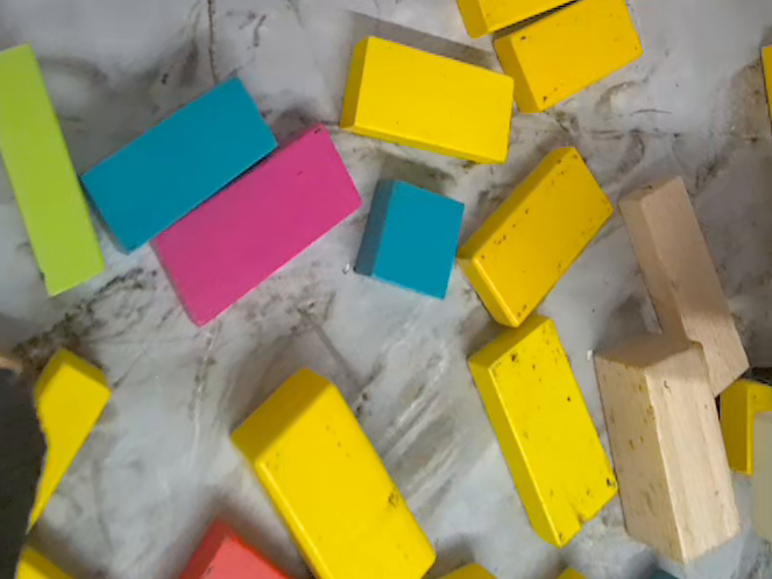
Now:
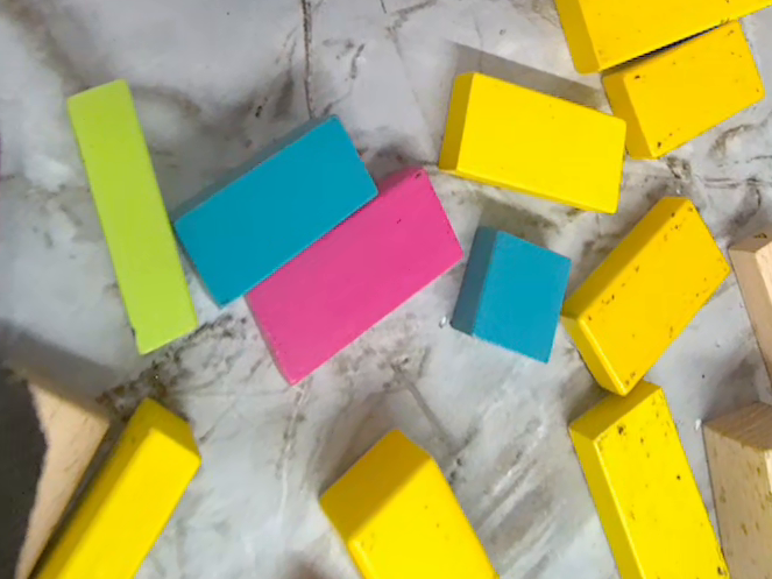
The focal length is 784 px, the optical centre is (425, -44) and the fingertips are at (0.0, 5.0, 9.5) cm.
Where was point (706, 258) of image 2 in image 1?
[591, 201]
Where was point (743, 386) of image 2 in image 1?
[631, 318]
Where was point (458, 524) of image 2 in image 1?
[362, 449]
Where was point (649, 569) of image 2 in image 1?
[542, 483]
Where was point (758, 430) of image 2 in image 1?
[641, 352]
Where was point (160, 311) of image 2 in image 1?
[68, 260]
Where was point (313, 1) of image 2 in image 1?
out of view
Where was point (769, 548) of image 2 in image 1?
[651, 458]
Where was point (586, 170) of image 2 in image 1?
[478, 125]
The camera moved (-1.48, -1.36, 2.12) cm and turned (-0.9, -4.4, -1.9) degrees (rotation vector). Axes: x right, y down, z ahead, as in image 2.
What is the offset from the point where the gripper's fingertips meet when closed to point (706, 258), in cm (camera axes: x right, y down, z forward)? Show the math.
Same point in image 1: (591, 201)
Lens distortion: small
With the camera's turn undone = (591, 201) rotated by (0.9, 4.4, 1.9) degrees = (646, 199)
Disparity in x = 646 - 706 = -60 px
Pixels from centre = 646 - 425 = 221 px
Depth = (focal length × move right - pixels from centre × move ahead) / disparity = (784 × (-1.48) - 221 × 2.12) / (-60) = (-1160.32 - 468.52) / (-60) = -1628.84 / (-60) = 27.1 cm
Right of the camera ≈ 9.7 cm
Down from the camera ≈ 9.8 cm
From the fingertips = (right, down, depth) - fingertips = (9.7, 9.8, 27.1) - (0.0, 5.0, 9.5) = (9.7, 4.8, 17.6) cm
Would the fingertips close on that exact spot? no
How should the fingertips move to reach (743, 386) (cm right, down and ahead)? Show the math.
Same point in image 1: (631, 318)
Lens distortion: small
With the camera's turn undone = (631, 318) rotated by (0.9, 4.4, 1.9) degrees = (683, 319)
Disparity in y = 319 - 386 = -67 px
Pixels from centre = 319 - (-44) = 363 px
Depth = (focal length × move down - pixels from centre × move ahead) / disparity = (784 × (-1.36) - 363 × 2.12) / (-67) = (-1066.24 - 769.56) / (-67) = -1835.8 / (-67) = 27.4 cm
Right of the camera ≈ 11.2 cm
Down from the camera ≈ 14.0 cm
From the fingertips = (right, down, depth) - fingertips = (11.2, 14.0, 27.4) - (0.0, 5.0, 9.5) = (11.2, 9.0, 17.9) cm
Would the fingertips close on that exact spot? no
